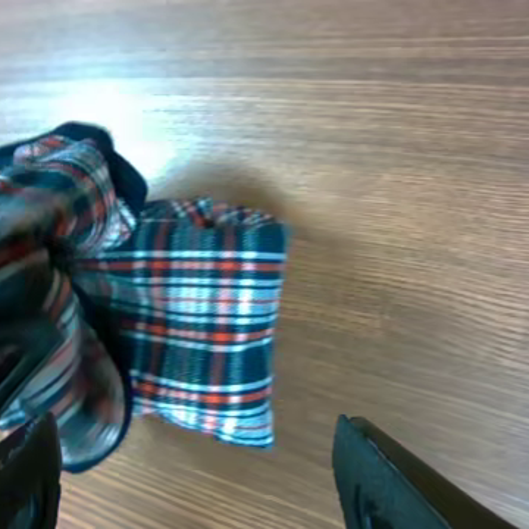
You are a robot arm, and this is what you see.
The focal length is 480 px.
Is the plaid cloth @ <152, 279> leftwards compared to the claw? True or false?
true
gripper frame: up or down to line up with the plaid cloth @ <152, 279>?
Down.
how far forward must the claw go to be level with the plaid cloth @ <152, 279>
0.151 meters forward.
